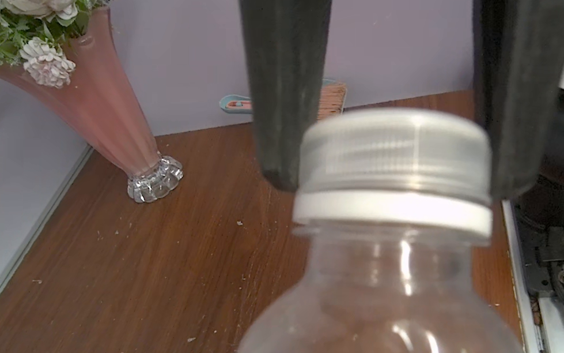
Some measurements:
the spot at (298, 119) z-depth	7.7 centimetres
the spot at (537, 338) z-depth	31.9 centimetres
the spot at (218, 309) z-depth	45.8 centimetres
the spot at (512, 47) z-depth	6.6 centimetres
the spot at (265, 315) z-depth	7.0 centimetres
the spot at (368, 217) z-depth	6.0 centimetres
